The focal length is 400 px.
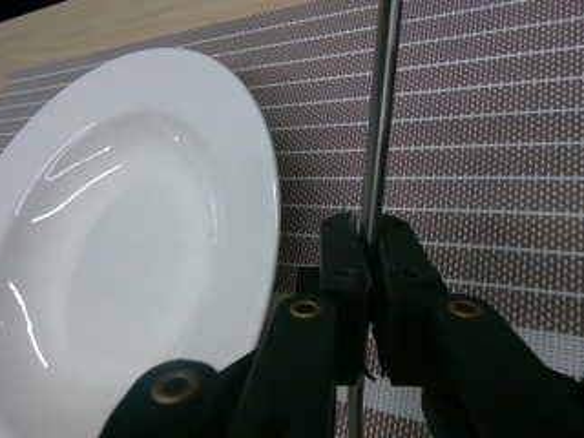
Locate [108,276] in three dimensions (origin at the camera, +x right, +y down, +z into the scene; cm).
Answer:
(-9.1, 2.9, 20.6)

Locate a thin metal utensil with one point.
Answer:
(380, 110)

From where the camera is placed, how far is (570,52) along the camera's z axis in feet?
0.445

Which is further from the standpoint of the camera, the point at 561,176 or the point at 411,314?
the point at 561,176

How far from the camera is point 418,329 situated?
0.245ft

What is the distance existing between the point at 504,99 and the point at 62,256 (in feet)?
0.760

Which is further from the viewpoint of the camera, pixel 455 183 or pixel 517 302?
pixel 455 183

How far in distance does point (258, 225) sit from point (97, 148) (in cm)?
13.4

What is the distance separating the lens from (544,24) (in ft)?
0.470

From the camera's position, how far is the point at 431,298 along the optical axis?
0.242 ft

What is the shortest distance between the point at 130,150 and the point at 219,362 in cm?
13.5

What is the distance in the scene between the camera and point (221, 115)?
166 millimetres

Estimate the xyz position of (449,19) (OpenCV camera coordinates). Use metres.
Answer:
(0.068, -0.086, 0.165)

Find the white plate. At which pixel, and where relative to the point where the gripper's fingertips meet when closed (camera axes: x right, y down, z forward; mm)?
[112, 247], offset (-110, 8, 100)

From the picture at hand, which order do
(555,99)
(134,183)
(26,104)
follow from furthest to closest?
(26,104) → (134,183) → (555,99)

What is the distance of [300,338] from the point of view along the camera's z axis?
63 millimetres

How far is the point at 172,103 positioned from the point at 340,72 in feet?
0.261

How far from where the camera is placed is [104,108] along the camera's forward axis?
21.6 centimetres

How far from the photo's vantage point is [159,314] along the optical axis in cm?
18.1
